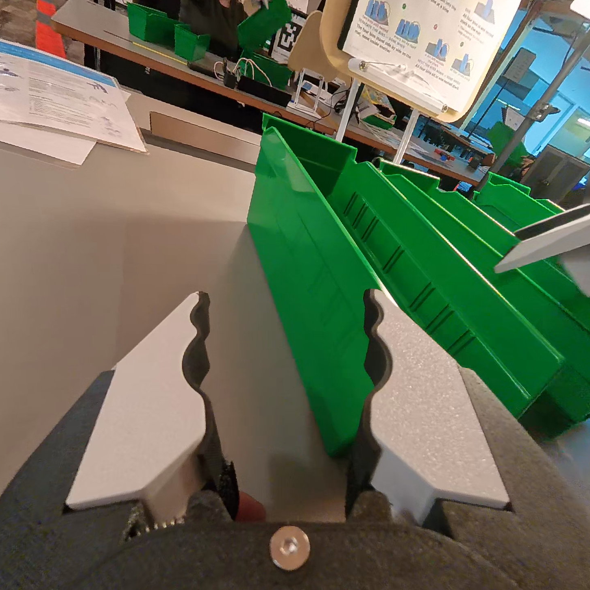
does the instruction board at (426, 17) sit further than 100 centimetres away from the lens Nope.
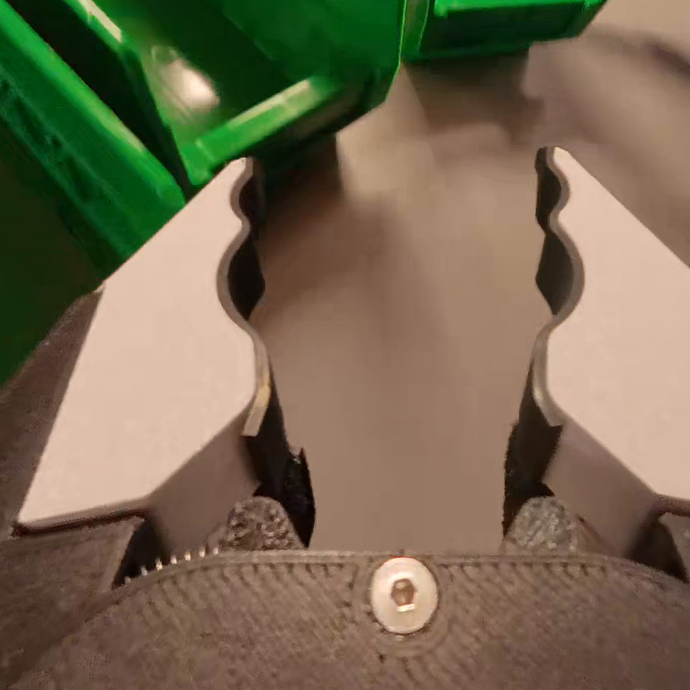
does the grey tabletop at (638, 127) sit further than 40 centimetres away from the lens Nope.
